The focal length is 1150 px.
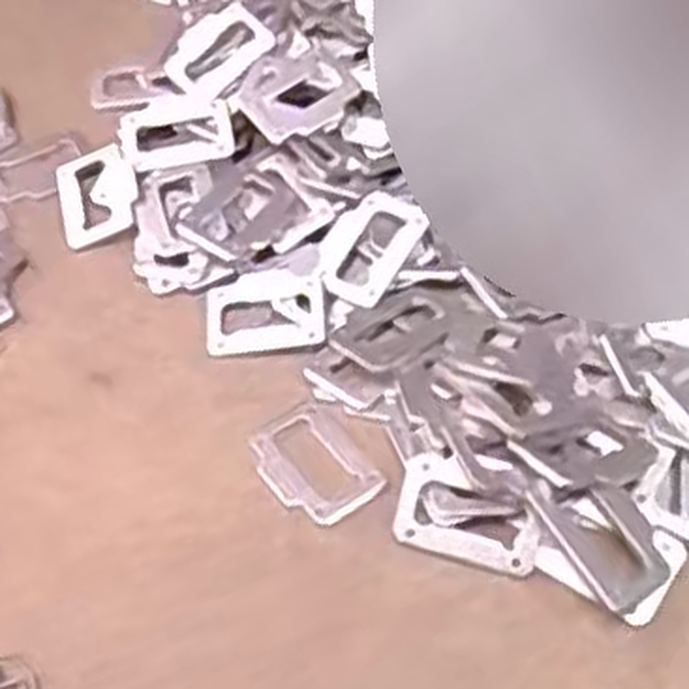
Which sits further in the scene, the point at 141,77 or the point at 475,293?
the point at 141,77

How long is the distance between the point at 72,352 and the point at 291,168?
0.134 meters

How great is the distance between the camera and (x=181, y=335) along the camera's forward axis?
48.4 centimetres

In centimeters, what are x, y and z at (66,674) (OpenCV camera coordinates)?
(-9.5, 11.3, 39.0)

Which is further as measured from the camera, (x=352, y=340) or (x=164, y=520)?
(x=352, y=340)

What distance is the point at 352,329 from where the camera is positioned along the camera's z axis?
479mm

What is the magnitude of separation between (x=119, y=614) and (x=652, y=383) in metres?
0.218

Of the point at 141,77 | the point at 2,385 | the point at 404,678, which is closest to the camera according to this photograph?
the point at 404,678

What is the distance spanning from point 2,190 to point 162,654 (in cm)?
24.9

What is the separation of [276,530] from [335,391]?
0.065 metres

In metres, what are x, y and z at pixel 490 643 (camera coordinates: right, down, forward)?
(0.050, 0.104, 0.405)

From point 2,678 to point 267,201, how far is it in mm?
237

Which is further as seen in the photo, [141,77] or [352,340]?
[141,77]

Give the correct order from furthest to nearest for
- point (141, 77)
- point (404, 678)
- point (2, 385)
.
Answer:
point (141, 77) > point (2, 385) > point (404, 678)

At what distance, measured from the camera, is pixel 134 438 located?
1.486 feet

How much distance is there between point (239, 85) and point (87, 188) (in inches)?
3.56

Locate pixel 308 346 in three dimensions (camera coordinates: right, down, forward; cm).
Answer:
(-1.5, 0.1, 47.6)

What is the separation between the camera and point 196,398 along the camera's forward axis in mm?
464

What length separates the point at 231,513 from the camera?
1.425 ft

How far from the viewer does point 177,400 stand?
46.3 cm

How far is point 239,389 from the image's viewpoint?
46.8 cm

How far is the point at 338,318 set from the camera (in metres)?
0.483

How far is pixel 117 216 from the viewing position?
1.710 feet
